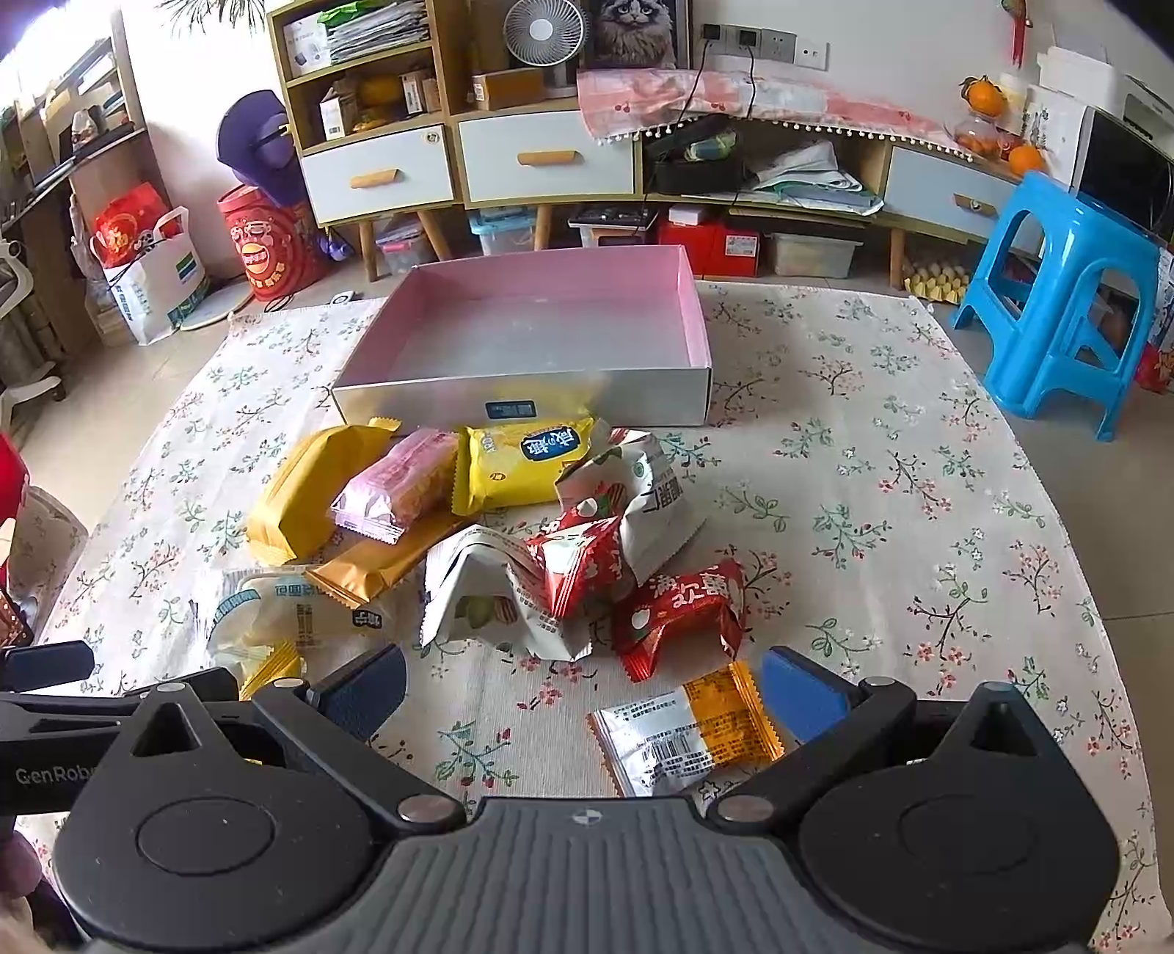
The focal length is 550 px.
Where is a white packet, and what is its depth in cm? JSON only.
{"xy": [483, 584], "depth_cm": 22.5}
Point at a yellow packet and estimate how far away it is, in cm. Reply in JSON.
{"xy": [507, 465], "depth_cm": 30.1}
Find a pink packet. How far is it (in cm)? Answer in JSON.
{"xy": [381, 501], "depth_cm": 27.0}
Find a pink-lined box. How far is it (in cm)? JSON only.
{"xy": [564, 332], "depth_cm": 42.7}
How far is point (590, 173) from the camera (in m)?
0.973
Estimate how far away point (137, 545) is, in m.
0.317
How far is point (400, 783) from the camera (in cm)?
6.1
